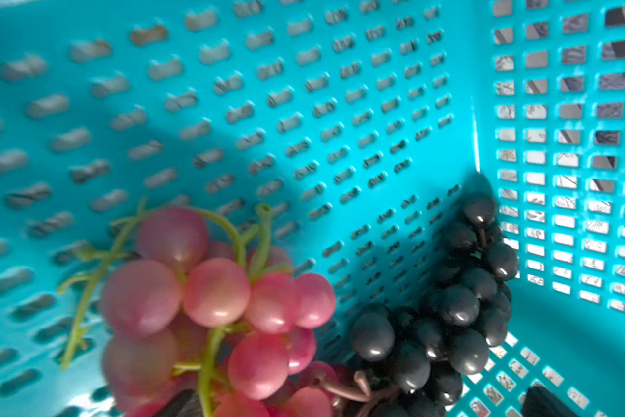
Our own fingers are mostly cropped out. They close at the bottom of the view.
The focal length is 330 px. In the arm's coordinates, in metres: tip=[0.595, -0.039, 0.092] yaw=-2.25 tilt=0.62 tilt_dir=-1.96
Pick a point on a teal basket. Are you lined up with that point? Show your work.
Teal basket: pixel (312, 67)
Spot straight below the gripper: (307, 339)
Offset right in the image: about 0.018 m
Offset up in the image: about 0.089 m
Image right, in the arm's axes = (cos(yaw), sin(yaw)) = (cos(-2.25), sin(-2.25)) = (-0.628, -0.778)
Image up, in the arm's axes = (-sin(yaw), cos(yaw)) = (0.778, -0.628)
Move = offset right * image right + offset up * image up = 0.018 * (-0.628, -0.778) + 0.089 * (0.778, -0.628) = (0.058, -0.070) m
Goal = tip + move = (0.595, -0.039) + (0.058, -0.070) = (0.653, -0.109) m
Length of the move = sqrt(0.058^2 + (-0.070)^2) = 0.091 m
Lined up (within 0.02 m)? 0.091 >= 0.02, so no
